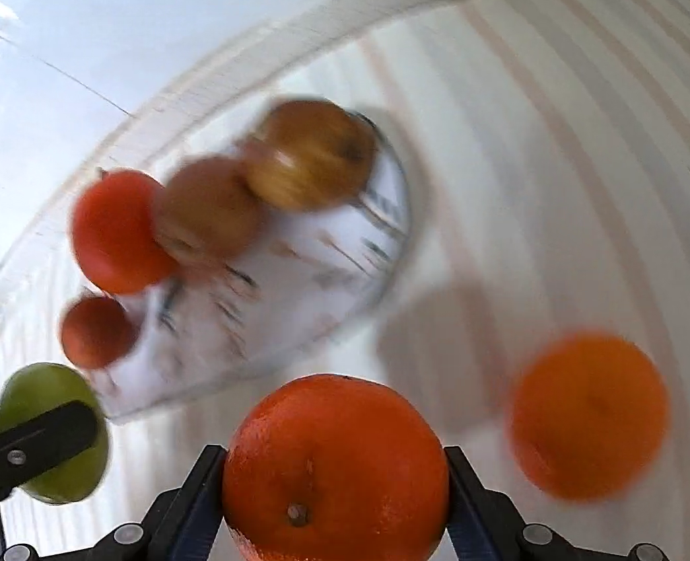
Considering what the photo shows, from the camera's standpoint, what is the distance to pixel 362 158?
0.628 feet

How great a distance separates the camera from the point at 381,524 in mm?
75

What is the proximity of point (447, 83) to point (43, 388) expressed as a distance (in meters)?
0.273

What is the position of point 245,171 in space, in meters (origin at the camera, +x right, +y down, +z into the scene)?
(-0.051, -0.058, 0.204)

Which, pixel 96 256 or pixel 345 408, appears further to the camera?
pixel 96 256

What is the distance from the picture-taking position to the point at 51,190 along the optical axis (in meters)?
0.348

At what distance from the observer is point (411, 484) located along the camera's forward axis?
0.080 meters

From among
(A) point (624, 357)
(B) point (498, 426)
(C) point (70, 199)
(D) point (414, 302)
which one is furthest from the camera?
(C) point (70, 199)

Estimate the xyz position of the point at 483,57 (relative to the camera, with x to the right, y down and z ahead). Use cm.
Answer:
(9.2, -15.3, 23.5)

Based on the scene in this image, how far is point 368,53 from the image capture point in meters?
0.277

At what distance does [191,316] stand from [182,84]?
200mm

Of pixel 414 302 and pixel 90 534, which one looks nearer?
pixel 414 302

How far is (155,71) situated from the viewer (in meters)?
0.283

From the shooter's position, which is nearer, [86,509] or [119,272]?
[119,272]

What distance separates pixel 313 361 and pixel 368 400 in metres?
0.125

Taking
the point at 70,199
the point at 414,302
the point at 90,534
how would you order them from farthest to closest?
1. the point at 70,199
2. the point at 90,534
3. the point at 414,302

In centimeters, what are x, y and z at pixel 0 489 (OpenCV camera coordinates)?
(-10.1, 5.6, 7.5)

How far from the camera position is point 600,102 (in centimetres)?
19.3

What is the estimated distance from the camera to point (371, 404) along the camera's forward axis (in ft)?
0.303

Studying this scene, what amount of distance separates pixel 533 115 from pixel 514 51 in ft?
0.200

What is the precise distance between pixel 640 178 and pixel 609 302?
7.5 cm

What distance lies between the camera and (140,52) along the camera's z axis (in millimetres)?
261

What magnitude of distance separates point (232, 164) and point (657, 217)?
0.742ft
